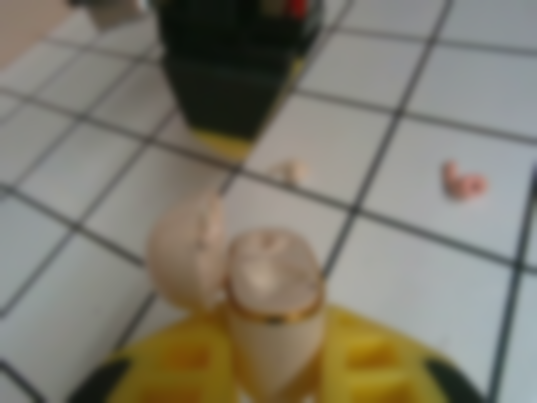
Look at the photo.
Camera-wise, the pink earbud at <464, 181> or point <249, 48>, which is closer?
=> Point <249, 48>.
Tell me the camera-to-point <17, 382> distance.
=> ~8.4 inches.
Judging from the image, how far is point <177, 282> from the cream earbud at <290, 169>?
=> ~8.1 inches.
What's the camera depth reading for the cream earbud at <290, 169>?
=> ~10.2 inches.
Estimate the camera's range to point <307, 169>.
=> ~10.2 inches.
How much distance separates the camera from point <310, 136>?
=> ~10.9 inches.
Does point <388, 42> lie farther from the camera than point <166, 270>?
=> Yep.
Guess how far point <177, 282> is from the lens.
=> ~2.5 inches.
